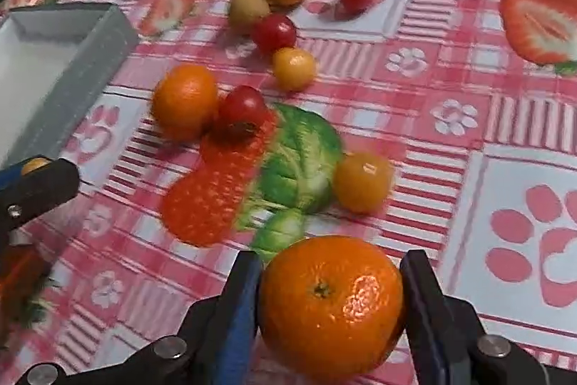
> If a depth cutoff kept only the closer of the yellow tomato @ (294, 66) and the orange @ (330, 302), would the yellow tomato @ (294, 66) be cut out?
yes
> If the photo is rotated 90 degrees clockwise, which ends up farther right: the yellow tomato @ (294, 66) or the orange @ (330, 302)?
the yellow tomato
